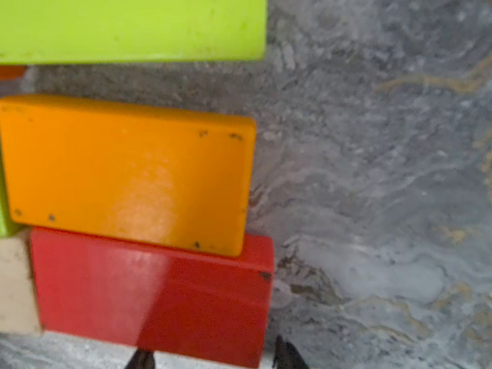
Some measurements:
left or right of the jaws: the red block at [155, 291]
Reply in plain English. Horizontally, the red block at [155, 291] is offset from the gripper to the left.
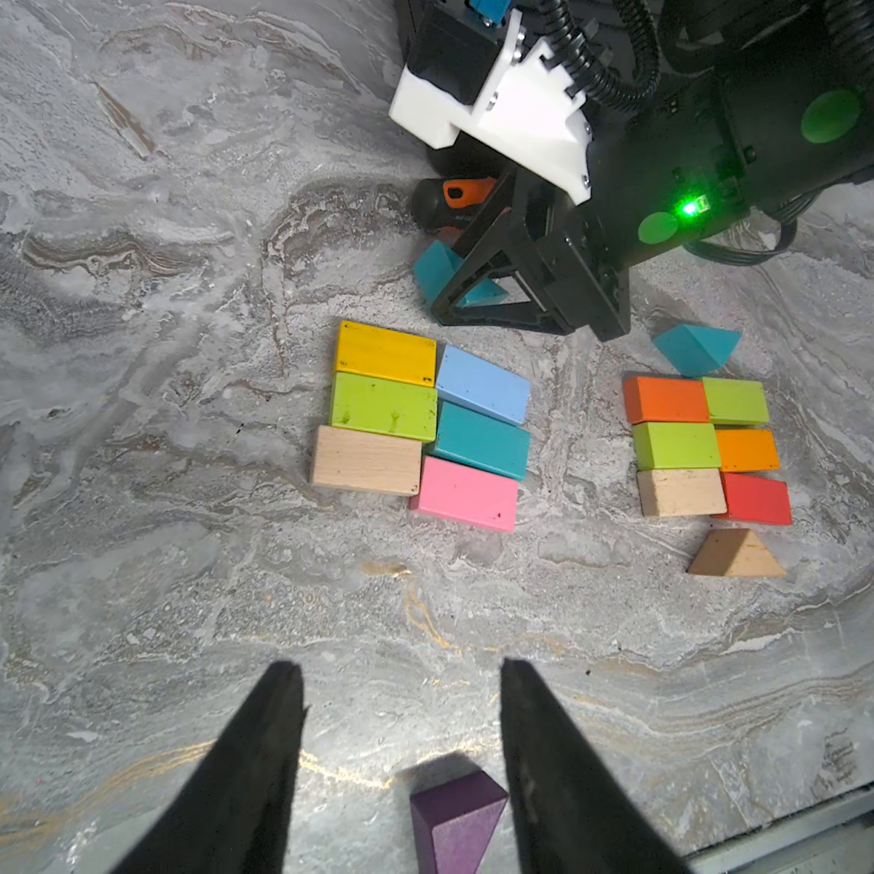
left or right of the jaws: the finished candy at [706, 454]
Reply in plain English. Horizontally, the finished candy at [706, 454] is offset from the gripper to the right.
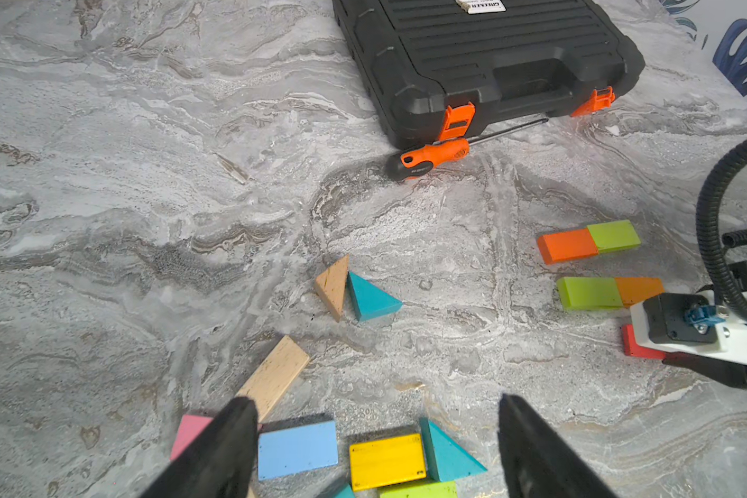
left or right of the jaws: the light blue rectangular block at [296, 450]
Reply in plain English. Horizontally, the light blue rectangular block at [296, 450] is offset from the gripper to the left.
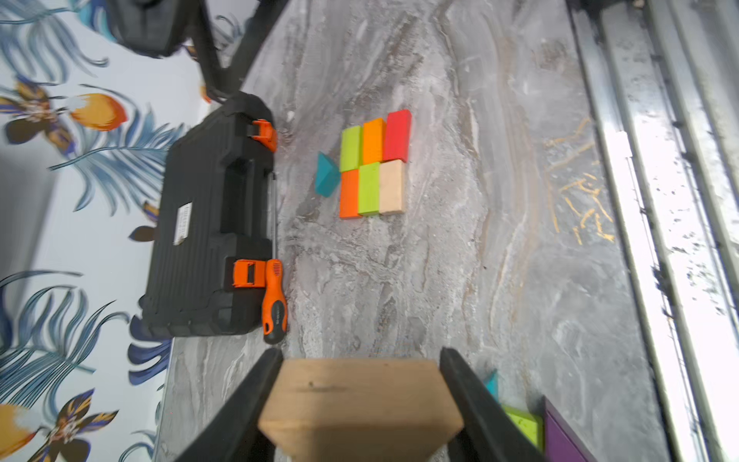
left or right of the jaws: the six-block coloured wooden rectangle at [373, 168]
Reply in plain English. Horizontally, the six-block coloured wooden rectangle at [373, 168] is offset from the gripper to the right.
